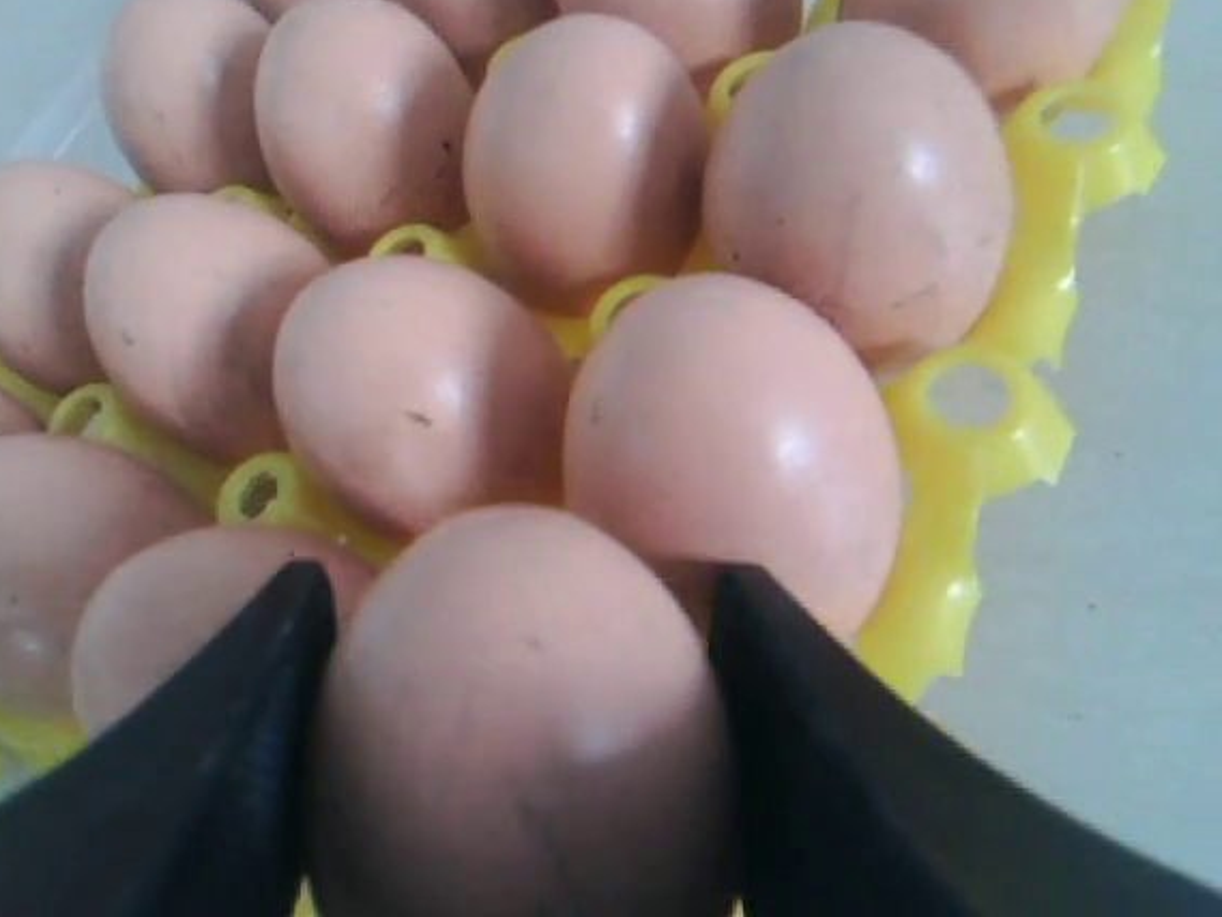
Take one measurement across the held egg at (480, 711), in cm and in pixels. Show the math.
True size ≈ 3.7 cm
Edge pixels: (321, 711), (720, 711)
Size in the image = 720 − 321 = 399 px
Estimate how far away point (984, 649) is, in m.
0.16
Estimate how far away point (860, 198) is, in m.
0.14
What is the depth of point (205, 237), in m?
0.18
